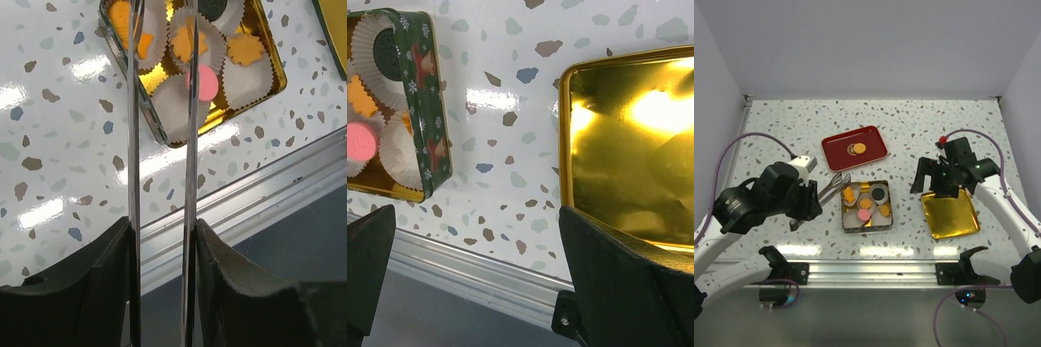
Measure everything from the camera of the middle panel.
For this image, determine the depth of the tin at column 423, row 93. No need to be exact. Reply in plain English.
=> The tin at column 423, row 93 sits about 25 cm away.
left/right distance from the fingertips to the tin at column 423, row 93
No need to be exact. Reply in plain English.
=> About 5 cm to the left.
